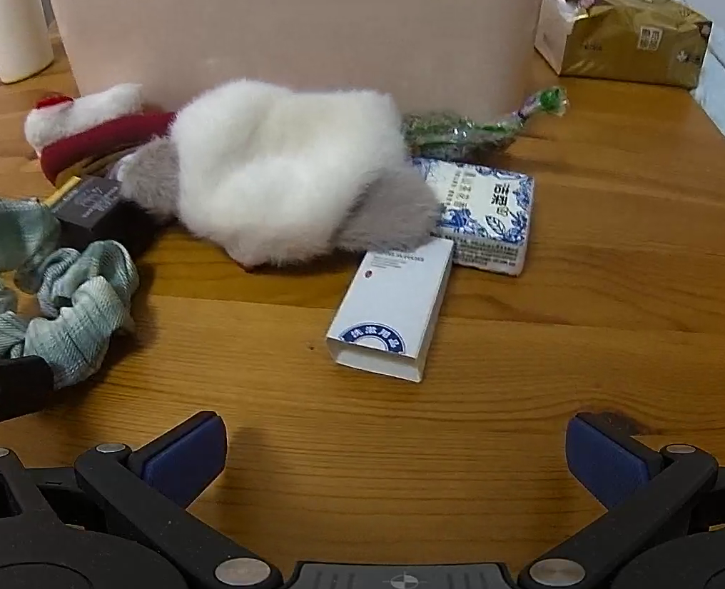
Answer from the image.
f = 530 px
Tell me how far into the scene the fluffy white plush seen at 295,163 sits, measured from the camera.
19.9 cm.
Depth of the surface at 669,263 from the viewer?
21.5 cm.
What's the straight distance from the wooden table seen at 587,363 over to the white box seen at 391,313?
7.4 cm.
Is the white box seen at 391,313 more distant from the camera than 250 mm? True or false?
False.
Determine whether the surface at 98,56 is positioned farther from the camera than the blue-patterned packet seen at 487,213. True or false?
True.
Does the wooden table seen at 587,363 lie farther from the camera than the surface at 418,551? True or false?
True.
